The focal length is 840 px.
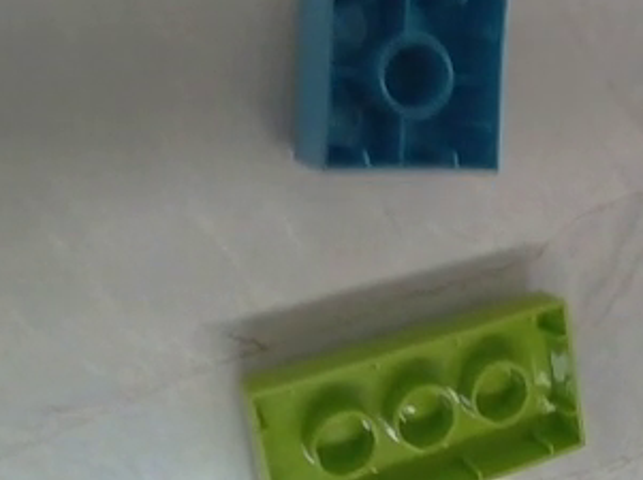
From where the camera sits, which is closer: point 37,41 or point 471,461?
point 37,41

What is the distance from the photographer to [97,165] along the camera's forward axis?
14.7 centimetres

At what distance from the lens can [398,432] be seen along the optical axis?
158mm

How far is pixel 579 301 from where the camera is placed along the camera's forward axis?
0.18 metres

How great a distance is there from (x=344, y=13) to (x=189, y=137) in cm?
3.6

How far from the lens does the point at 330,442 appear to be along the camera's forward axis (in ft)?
0.52

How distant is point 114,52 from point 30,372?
2.21 inches

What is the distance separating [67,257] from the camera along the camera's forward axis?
5.83 inches

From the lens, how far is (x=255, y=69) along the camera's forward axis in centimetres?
15.1

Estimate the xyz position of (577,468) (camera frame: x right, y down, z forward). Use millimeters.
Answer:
(57, 51, 184)

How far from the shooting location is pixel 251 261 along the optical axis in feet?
0.51

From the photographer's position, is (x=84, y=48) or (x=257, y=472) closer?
(x=84, y=48)

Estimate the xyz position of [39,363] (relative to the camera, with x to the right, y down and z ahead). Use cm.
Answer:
(-4.8, 2.1, 15.0)

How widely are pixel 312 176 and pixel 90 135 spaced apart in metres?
0.04

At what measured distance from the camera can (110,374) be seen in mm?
153

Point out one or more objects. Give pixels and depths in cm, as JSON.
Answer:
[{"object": "small blue square brick", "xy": [404, 73], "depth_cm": 14.0}, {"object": "lime brick", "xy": [413, 421], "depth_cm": 16.3}]

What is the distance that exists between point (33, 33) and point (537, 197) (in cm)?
10.0

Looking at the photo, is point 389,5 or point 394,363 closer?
point 389,5
